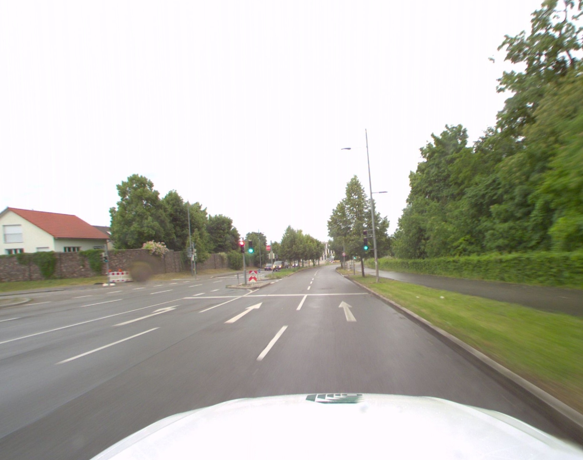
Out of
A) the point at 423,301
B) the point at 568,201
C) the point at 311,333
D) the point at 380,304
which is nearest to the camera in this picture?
the point at 311,333

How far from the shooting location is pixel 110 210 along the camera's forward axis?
52.9 m

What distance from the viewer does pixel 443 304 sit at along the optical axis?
929cm

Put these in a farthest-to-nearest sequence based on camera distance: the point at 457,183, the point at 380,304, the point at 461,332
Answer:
the point at 457,183 → the point at 380,304 → the point at 461,332

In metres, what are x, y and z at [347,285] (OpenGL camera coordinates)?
(3.55, -3.39, -20.74)

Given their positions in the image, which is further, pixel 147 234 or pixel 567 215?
pixel 147 234

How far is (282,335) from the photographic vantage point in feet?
22.6

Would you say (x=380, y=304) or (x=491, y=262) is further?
(x=491, y=262)

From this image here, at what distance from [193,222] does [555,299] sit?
55816mm

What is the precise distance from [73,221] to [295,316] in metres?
54.8

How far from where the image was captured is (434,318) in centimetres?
762

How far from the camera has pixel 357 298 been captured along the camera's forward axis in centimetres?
1376

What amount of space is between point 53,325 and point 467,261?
1970 centimetres

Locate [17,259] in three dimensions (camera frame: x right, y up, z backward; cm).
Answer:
(-2749, -317, -3844)

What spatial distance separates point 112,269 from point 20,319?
29.3 m

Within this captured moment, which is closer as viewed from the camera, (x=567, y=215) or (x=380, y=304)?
(x=380, y=304)

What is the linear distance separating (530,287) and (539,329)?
7.11 meters

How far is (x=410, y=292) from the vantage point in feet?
44.4

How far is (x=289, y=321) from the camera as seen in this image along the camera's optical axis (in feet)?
28.5

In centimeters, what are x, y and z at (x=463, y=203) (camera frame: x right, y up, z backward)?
(1361, 210, -2612)

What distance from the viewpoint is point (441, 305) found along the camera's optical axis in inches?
359

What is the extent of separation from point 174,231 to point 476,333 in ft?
182

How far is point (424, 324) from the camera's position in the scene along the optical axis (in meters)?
7.48
